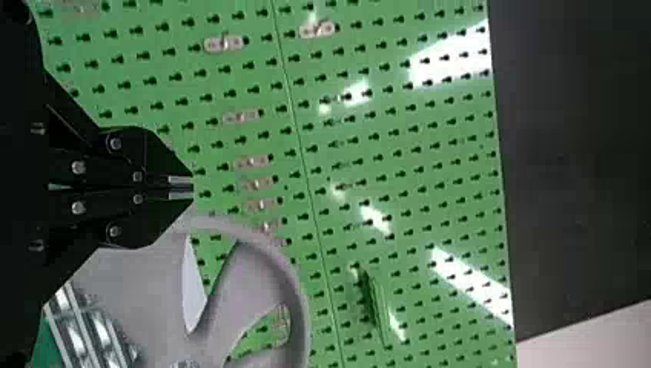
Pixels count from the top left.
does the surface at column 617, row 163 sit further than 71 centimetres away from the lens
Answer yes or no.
Yes
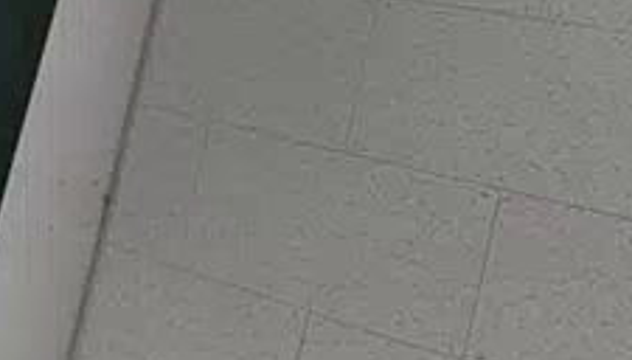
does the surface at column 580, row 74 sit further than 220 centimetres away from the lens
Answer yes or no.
No
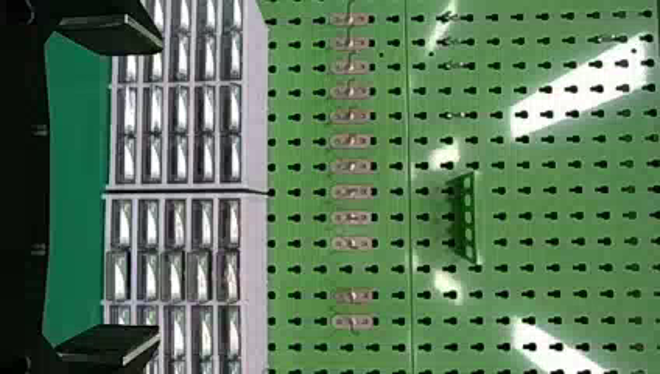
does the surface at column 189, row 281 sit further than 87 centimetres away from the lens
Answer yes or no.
No
